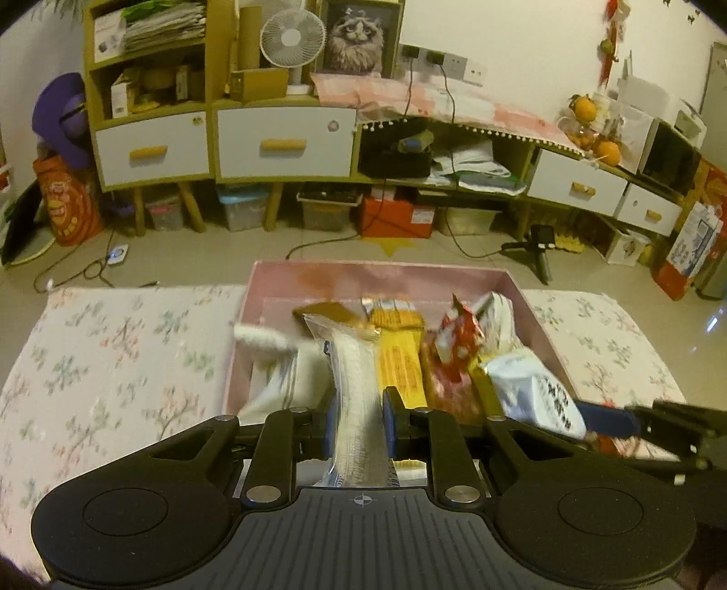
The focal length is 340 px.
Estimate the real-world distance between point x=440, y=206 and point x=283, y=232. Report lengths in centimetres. 49.3
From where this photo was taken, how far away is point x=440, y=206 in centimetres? 100.5
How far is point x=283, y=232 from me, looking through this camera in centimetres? 100.8
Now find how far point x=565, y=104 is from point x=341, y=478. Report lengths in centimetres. 148.7
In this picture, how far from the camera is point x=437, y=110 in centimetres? 78.1
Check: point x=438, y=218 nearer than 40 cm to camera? Nope.
